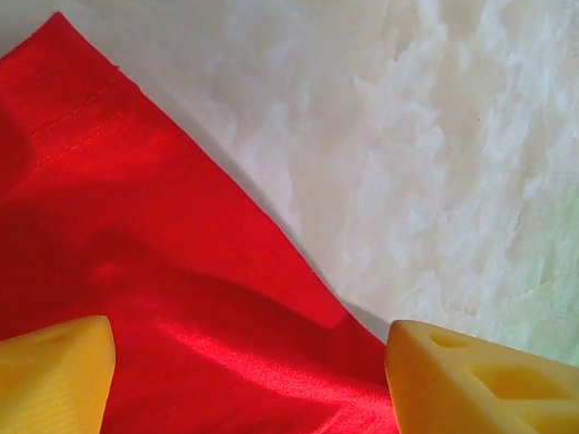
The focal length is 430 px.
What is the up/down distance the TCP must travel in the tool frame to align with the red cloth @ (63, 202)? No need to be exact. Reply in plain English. The tool-frame vertical offset from the gripper line to the red cloth comes out to 3cm up.
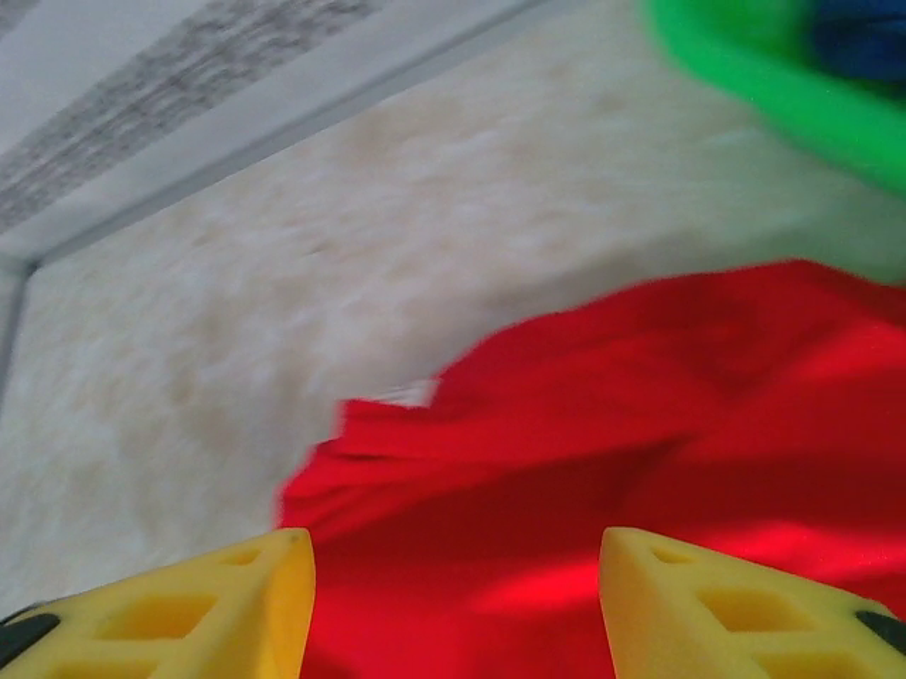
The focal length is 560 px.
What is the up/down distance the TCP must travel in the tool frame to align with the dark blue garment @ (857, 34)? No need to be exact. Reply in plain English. The tool-frame vertical offset from the gripper line to the dark blue garment comes out to 9cm up.
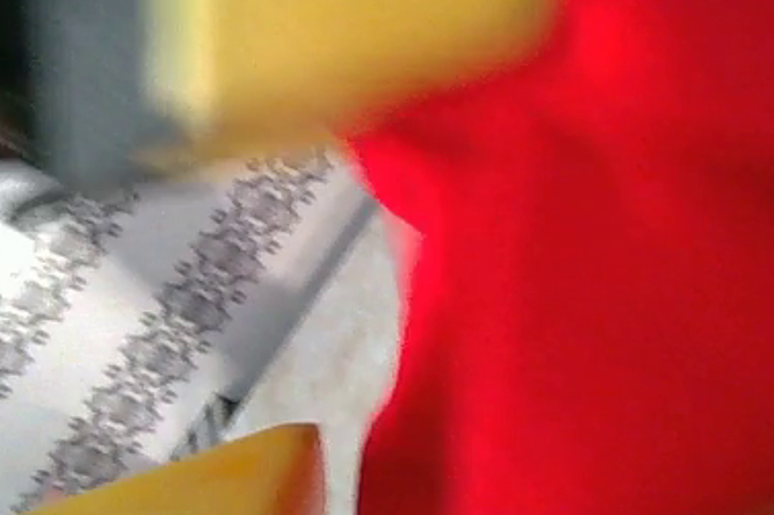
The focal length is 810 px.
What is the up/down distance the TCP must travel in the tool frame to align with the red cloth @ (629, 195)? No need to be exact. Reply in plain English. The tool-frame vertical offset from the gripper line to the red cloth comes out to 4cm up.
